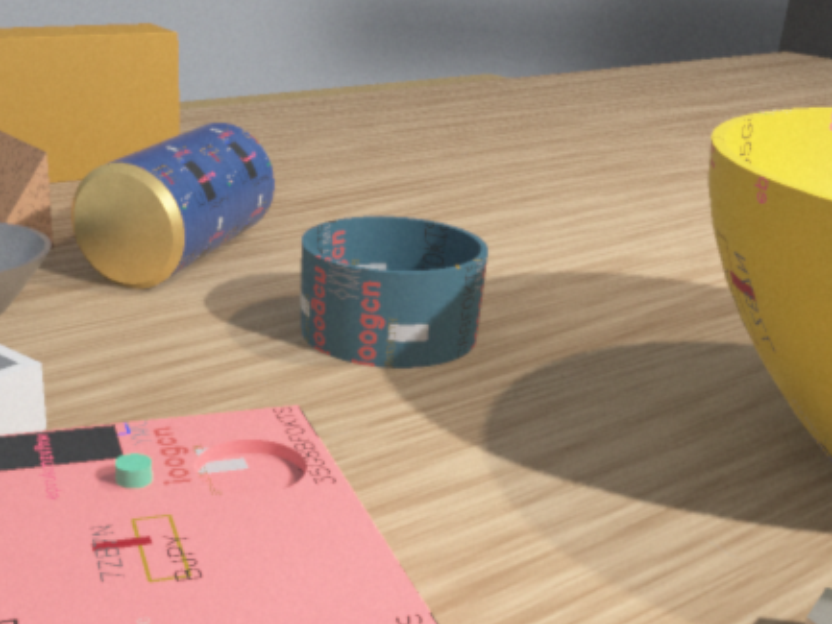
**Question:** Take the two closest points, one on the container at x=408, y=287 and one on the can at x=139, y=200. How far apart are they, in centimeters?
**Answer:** 6.6

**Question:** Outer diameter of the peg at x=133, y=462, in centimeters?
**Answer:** 1.1

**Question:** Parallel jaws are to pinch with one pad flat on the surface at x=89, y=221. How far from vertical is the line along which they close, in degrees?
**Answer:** 90

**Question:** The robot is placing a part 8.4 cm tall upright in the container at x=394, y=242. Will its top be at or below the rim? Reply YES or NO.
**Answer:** NO.

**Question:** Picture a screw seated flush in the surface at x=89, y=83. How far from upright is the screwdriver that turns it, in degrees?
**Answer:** 90

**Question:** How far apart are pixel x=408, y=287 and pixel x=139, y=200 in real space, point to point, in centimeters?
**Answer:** 15.5

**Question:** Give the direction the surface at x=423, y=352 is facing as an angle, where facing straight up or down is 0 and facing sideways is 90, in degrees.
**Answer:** 88

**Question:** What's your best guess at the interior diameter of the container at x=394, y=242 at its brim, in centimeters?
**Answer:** 8.1

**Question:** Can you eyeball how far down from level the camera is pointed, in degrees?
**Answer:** 21

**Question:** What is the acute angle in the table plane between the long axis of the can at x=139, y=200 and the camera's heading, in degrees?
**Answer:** 16

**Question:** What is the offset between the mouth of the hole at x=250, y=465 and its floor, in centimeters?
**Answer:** 0.5

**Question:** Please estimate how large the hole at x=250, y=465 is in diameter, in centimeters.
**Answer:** 3.5

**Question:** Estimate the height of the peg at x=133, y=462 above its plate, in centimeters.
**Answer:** 0.6

